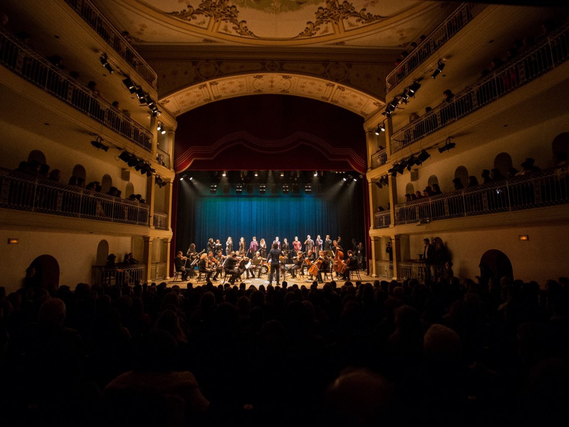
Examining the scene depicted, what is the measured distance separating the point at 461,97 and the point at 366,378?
1109 cm

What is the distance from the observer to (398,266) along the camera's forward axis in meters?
13.4

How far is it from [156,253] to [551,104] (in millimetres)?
15735

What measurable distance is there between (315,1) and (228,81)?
487cm

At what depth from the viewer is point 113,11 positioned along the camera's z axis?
11.4m

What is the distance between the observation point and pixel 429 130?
1179cm

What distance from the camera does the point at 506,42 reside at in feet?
33.4

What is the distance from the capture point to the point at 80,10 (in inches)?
368

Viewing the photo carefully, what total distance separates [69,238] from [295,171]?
12.4 m

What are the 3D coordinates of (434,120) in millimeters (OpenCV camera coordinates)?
(5432, -3380, 11674)

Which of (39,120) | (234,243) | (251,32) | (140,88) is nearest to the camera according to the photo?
(39,120)

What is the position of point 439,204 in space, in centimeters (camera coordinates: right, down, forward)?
(535, -30, 1115)

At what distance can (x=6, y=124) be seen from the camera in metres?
8.60

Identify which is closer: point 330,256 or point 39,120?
point 39,120

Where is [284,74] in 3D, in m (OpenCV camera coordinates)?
(-0.02, -6.25, 14.12)

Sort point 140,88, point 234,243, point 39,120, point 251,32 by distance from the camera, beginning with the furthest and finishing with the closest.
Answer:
point 234,243, point 251,32, point 140,88, point 39,120

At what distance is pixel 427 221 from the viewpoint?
11.4 metres

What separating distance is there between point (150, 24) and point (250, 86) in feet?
15.8

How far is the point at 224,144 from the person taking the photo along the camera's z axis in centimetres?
1384

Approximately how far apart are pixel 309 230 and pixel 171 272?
32.6ft

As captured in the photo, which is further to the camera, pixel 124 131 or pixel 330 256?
pixel 330 256

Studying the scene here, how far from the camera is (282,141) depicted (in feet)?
45.6

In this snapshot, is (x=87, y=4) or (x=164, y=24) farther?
(x=164, y=24)
